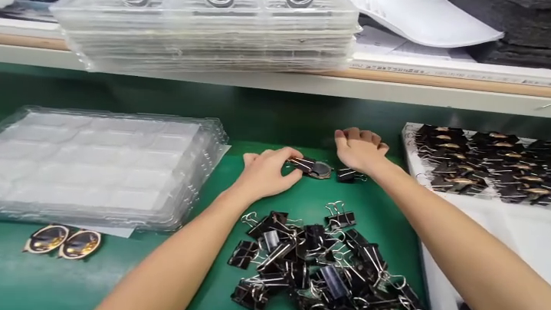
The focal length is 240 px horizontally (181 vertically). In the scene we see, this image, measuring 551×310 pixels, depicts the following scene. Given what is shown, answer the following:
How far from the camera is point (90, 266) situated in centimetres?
32.7

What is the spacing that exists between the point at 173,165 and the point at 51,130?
0.790 feet

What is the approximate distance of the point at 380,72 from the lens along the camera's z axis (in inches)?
10.01

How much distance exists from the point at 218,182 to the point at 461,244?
352mm

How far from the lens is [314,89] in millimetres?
291

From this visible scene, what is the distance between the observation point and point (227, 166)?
0.452 m

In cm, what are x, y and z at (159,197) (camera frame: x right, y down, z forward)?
(-16.1, 7.9, 34.9)

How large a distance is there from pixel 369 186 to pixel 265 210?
7.68 inches

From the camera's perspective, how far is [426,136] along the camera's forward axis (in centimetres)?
44.2

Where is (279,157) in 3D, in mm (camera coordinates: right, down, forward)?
(7, 5, 389)

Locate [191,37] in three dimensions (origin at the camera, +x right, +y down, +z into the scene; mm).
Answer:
(-66, -123, 196)

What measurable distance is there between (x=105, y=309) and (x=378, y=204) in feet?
1.258

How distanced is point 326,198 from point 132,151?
33.5 cm

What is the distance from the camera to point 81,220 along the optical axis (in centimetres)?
34.5

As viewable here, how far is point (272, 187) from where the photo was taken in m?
0.375

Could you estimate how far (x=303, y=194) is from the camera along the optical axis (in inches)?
15.91

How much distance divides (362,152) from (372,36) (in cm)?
21.8

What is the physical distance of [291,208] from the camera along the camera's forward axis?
0.383 metres
